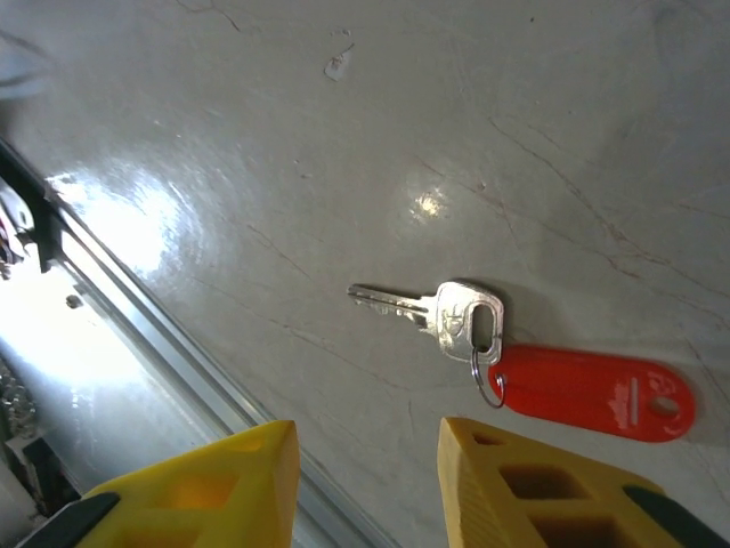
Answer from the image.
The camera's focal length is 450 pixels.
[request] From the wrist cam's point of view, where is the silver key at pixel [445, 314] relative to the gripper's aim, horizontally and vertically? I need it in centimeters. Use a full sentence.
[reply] Getting the TCP in line with the silver key at pixel [445, 314] takes 2.3 cm to the right and 0.4 cm up.
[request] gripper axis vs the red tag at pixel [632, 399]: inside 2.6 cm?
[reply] no
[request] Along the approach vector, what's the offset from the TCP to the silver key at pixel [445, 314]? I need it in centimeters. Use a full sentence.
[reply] Moving straight along its axis, the tool tip reaches the level of the silver key at pixel [445, 314] after 4.5 cm.
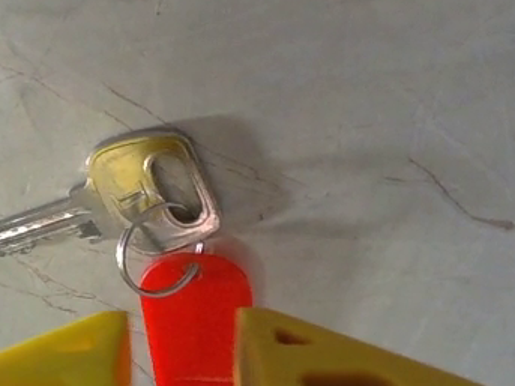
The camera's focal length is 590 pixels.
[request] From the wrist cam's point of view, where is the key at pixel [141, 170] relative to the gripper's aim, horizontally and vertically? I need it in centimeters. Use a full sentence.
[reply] Getting the TCP in line with the key at pixel [141, 170] takes 0.7 cm to the left and 1.8 cm up.
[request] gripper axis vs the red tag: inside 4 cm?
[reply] yes
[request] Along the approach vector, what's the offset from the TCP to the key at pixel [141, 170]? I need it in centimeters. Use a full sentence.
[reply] Moving straight along its axis, the tool tip reaches the level of the key at pixel [141, 170] after 2.3 cm.
